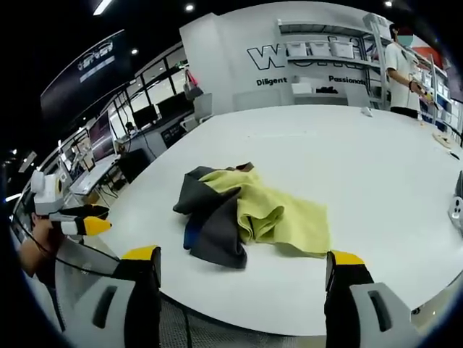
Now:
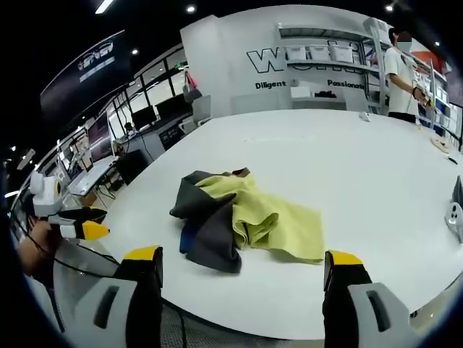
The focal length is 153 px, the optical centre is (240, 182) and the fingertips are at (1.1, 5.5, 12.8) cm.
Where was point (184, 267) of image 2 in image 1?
[188, 264]
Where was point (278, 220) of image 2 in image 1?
[283, 213]
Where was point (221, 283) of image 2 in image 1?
[226, 279]
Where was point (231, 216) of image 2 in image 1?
[235, 210]
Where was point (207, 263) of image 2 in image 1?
[212, 259]
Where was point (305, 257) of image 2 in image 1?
[311, 250]
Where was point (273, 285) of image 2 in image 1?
[279, 280]
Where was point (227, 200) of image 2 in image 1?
[232, 195]
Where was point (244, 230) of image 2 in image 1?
[249, 224]
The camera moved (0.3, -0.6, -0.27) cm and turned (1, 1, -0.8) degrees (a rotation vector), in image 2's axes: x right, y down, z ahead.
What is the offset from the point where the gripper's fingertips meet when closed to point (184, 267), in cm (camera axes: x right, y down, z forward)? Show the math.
Match in image 1: (188, 264)
Lens distortion: too large to triangulate
Depth ≈ 22.8 cm
Right of the camera ≈ -9.9 cm
Down from the camera ≈ 15.2 cm
From the fingertips = (right, down, depth) − fingertips = (-9.9, 15.2, 22.8) − (1.1, 5.5, 12.8) = (-11.0, 9.7, 10.0) cm
Is that point where the fingertips would close? no
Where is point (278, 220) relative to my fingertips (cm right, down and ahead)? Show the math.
Match in image 1: (283, 213)
Lens distortion: small
With the camera's turn undone = (283, 213) rotated by (-1, -1, 0.8) degrees = (280, 216)
Shift in y = 216 − 220 = -4 px, too small to triangulate
Depth ≈ 22.8 cm
Right of the camera ≈ 5.8 cm
Down from the camera ≈ 5.9 cm
From the fingertips = (right, down, depth) − fingertips = (5.8, 5.9, 22.8) − (1.1, 5.5, 12.8) = (4.7, 0.4, 10.0) cm
Is that point where the fingertips would close? no
